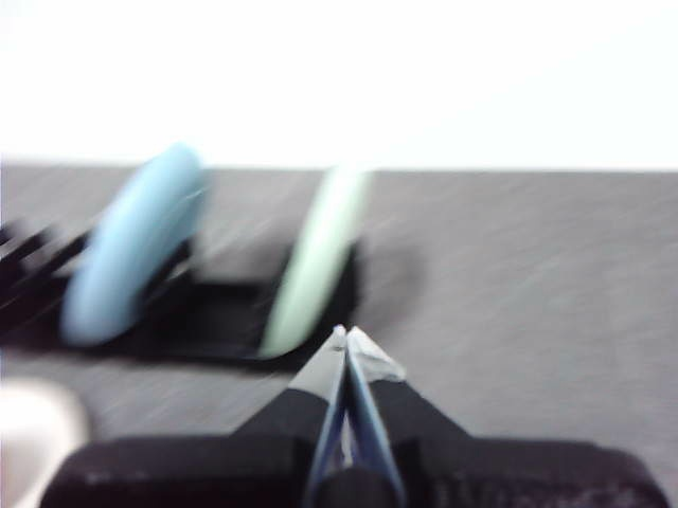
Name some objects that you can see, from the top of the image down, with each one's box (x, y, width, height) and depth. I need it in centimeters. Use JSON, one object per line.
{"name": "light green plate", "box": [260, 165, 111, 193], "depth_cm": 32.3}
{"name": "white bowl", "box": [0, 378, 89, 130], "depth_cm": 37.2}

